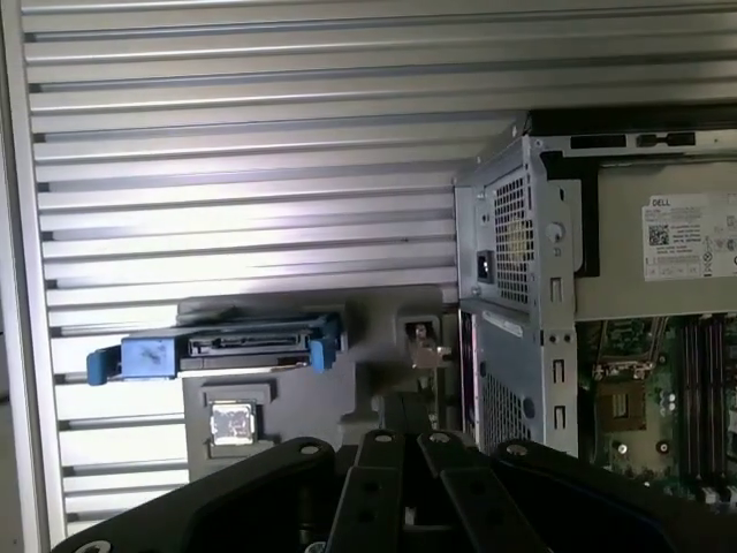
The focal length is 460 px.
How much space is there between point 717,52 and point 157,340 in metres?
0.475

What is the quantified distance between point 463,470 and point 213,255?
1.059 feet

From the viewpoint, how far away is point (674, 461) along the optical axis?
378 mm

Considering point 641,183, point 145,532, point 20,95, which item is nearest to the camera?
point 145,532

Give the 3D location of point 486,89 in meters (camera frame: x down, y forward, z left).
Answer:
(-0.158, 0.372, -0.096)

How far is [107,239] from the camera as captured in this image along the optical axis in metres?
0.373

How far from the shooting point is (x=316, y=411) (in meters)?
0.375

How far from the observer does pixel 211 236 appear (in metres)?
0.374

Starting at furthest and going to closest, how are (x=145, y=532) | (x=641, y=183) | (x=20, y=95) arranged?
(x=20, y=95) > (x=641, y=183) > (x=145, y=532)

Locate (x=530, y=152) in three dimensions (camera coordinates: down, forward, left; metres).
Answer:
(-0.060, 0.212, -0.075)

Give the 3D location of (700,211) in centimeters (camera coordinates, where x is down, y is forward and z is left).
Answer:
(-3.5, 22.6, -16.6)

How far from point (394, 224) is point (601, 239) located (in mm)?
181

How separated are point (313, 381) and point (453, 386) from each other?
11.7cm

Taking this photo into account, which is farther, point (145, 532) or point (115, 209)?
point (115, 209)

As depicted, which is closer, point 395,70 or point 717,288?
point 717,288

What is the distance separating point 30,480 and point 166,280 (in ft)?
0.670

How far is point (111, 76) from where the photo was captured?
36.5 cm

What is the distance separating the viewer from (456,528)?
0.082 m

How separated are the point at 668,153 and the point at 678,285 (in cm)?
6.5

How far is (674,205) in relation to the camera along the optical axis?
8.87 inches

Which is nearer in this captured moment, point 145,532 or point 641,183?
point 145,532

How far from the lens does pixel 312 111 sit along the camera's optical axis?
1.215ft

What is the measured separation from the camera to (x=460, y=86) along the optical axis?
372 millimetres
